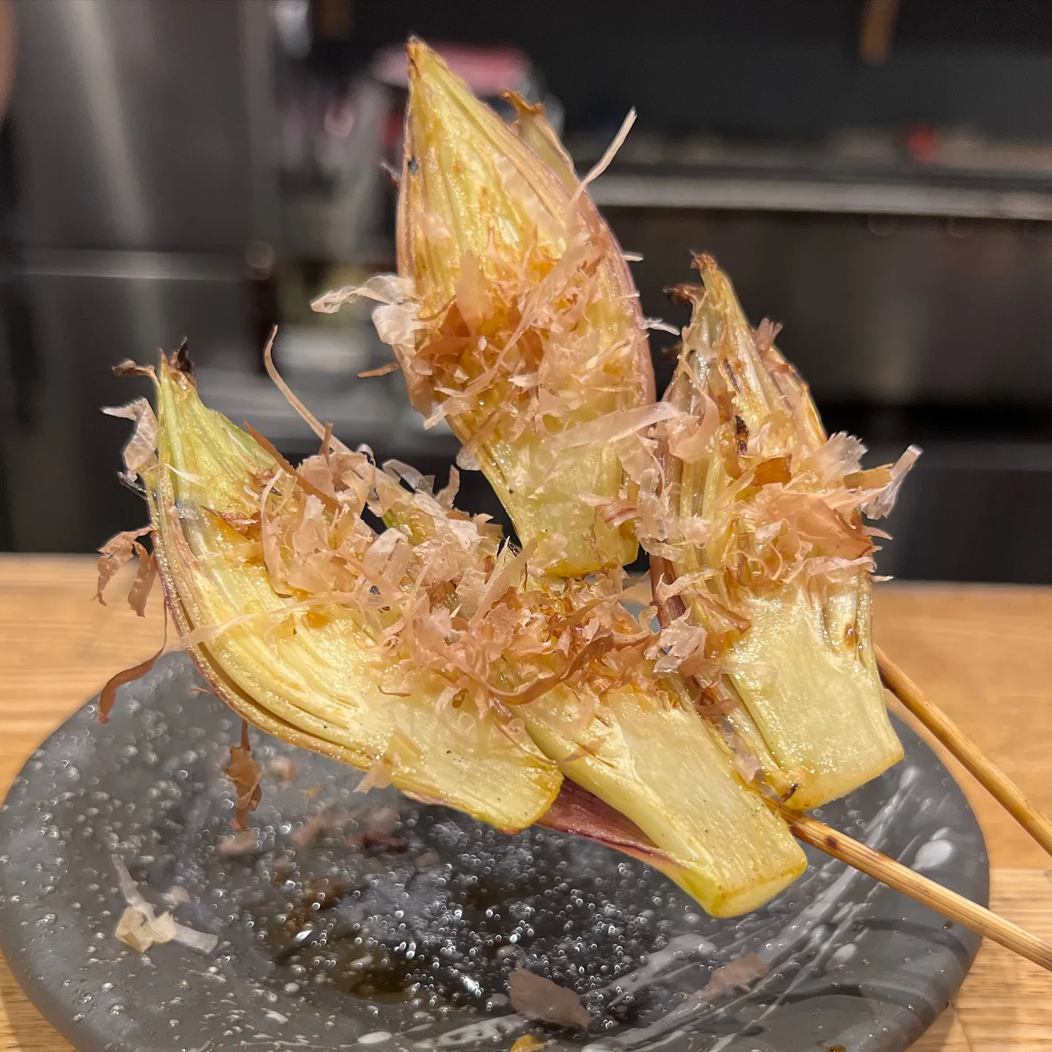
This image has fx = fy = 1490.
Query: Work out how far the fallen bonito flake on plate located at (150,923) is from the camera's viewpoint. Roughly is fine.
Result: About 7 inches.
